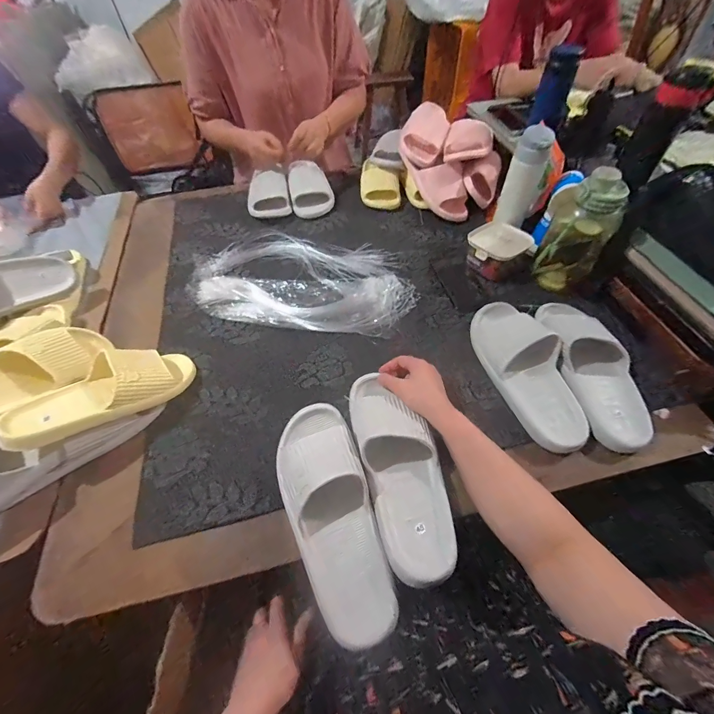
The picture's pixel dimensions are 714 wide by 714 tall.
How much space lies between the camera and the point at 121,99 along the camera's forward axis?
6.114ft

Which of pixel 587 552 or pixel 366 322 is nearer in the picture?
pixel 587 552

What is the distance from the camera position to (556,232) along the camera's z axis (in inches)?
25.24

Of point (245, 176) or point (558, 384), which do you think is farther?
point (245, 176)

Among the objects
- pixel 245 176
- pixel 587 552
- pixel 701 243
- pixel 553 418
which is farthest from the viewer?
pixel 245 176

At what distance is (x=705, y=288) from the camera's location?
533mm

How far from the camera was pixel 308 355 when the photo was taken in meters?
0.621

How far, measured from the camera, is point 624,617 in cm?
32.1

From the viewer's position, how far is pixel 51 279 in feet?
2.226

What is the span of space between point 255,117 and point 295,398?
0.845 m

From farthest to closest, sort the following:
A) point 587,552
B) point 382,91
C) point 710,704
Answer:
point 382,91 > point 587,552 > point 710,704

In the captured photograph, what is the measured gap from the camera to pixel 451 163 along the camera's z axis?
81.2 cm

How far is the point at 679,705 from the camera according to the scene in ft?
0.625

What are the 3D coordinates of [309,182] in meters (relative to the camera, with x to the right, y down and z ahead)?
(-0.123, -0.455, 0.890)

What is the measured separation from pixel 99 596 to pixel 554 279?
35.04 inches

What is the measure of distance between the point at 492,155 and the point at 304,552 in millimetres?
938

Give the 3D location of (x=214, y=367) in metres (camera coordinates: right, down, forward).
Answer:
(-0.255, 0.019, 0.612)

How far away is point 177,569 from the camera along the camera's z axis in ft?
1.615

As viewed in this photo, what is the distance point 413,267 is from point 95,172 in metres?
2.353

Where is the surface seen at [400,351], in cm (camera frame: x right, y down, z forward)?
(7.9, -0.9, 61.5)

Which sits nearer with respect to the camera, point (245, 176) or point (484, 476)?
point (484, 476)

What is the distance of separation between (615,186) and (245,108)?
91.0 cm

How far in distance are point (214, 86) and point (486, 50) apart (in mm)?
904
